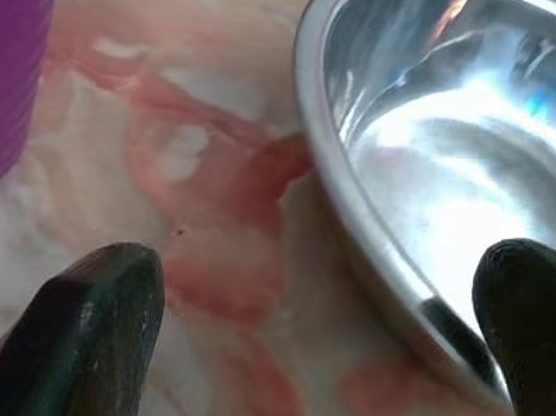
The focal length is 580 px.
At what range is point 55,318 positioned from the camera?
67 millimetres

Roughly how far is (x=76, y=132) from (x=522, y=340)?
4.89 inches

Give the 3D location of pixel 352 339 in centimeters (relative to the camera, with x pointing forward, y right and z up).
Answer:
(14.9, 2.0, -3.5)

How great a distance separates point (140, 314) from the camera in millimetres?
84

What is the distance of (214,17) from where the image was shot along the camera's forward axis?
0.690 ft

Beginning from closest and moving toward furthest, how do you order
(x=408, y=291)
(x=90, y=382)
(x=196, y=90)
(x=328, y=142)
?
(x=90, y=382) → (x=408, y=291) → (x=328, y=142) → (x=196, y=90)

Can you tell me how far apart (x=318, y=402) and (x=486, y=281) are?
0.056 metres

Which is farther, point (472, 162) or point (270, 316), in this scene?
point (472, 162)

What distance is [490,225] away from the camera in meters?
0.195

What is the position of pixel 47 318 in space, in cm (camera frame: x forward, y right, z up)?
(6.7, -2.7, -1.3)

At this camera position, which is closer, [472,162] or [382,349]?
[382,349]

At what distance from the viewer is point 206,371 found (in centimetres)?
13.0

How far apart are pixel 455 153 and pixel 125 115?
116 mm

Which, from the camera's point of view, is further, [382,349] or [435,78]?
[435,78]

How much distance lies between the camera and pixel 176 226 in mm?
151

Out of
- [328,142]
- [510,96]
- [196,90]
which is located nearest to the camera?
[328,142]

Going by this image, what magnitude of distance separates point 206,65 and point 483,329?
0.131m

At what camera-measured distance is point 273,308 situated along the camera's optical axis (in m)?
0.146

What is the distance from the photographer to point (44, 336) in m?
0.065

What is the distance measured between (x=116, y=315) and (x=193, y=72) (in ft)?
0.426

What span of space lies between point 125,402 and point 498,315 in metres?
0.060

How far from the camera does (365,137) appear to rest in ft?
0.645

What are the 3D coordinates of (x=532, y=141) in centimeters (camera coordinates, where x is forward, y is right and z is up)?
(22.0, 9.8, 2.6)
